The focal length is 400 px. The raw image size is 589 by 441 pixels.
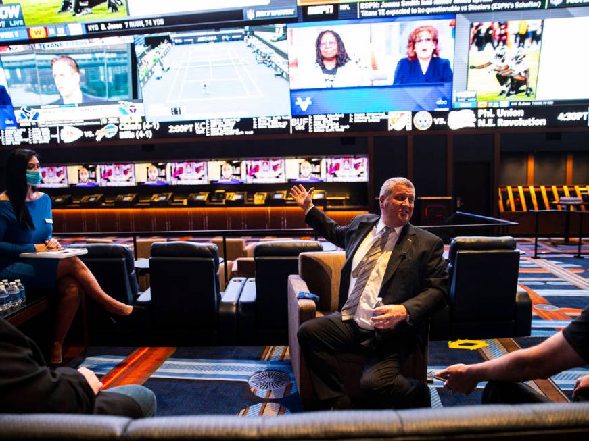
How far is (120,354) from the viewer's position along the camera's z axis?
321cm

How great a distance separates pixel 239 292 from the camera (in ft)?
11.7

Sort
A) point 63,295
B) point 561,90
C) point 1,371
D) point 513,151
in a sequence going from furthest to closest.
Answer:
point 513,151
point 561,90
point 63,295
point 1,371

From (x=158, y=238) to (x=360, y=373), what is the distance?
23.8ft

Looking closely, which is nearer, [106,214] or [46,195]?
[46,195]

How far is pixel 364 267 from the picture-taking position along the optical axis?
7.97 ft

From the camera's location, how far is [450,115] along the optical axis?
8071mm

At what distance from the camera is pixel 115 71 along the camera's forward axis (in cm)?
827

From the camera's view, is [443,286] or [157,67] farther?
[157,67]

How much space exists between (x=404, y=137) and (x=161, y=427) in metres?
9.20

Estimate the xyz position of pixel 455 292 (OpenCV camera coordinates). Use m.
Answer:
(1.30, 0.58, 3.28)

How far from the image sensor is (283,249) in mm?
3222

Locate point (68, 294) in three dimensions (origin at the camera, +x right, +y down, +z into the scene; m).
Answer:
(-1.65, 0.54, 2.94)

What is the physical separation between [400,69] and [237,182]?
4.54 m

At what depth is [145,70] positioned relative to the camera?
8150 mm

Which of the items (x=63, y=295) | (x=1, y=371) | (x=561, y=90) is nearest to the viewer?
(x=1, y=371)

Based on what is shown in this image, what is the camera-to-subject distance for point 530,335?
3453mm

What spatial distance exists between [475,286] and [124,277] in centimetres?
288

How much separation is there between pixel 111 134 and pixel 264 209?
3.78 metres

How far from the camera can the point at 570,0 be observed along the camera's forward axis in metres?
6.99

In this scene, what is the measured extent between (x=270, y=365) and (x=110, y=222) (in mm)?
8608

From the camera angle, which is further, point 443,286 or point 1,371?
point 443,286

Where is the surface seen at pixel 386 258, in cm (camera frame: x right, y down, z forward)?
(54, 22, 240)
